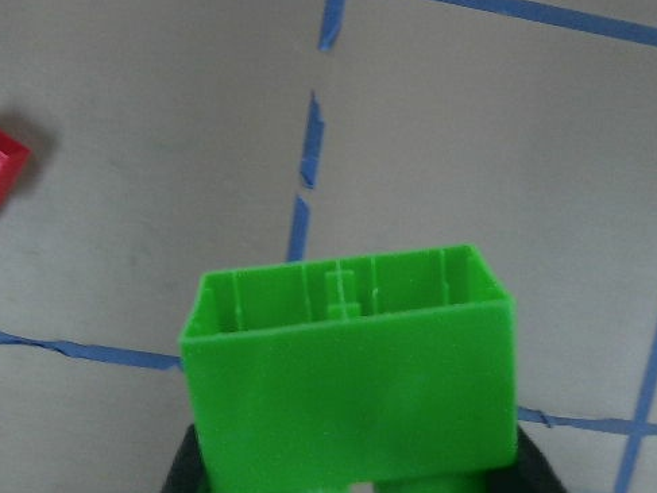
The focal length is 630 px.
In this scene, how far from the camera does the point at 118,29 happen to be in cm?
33.2

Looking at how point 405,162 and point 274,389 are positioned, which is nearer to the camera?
point 274,389

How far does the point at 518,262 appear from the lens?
38.5cm

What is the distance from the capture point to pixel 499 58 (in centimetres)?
35.5

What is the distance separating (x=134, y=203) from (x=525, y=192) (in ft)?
0.750

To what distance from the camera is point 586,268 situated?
0.390 m

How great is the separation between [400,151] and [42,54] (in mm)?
205

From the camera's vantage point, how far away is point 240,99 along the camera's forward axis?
0.347 meters

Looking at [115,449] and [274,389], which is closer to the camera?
[274,389]

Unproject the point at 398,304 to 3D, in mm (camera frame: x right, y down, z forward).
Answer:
(15, 13, 139)

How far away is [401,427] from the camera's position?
12.2 centimetres

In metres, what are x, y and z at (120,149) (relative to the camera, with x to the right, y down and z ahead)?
(-0.117, -0.055, 0.347)

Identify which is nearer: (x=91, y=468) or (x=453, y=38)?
(x=453, y=38)

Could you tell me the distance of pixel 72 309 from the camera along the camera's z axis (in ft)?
1.201

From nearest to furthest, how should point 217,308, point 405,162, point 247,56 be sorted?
point 217,308 < point 247,56 < point 405,162

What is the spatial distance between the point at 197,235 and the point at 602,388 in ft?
0.895

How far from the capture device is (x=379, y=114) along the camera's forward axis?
356 mm

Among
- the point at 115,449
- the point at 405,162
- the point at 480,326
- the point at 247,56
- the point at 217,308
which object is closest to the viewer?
the point at 480,326

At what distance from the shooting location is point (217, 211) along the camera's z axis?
0.361m

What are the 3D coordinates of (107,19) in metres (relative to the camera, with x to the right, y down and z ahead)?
(-0.119, -0.122, 0.330)

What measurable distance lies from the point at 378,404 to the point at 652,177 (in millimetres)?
327

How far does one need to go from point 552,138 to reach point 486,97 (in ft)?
0.153

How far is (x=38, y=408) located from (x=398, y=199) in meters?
0.251
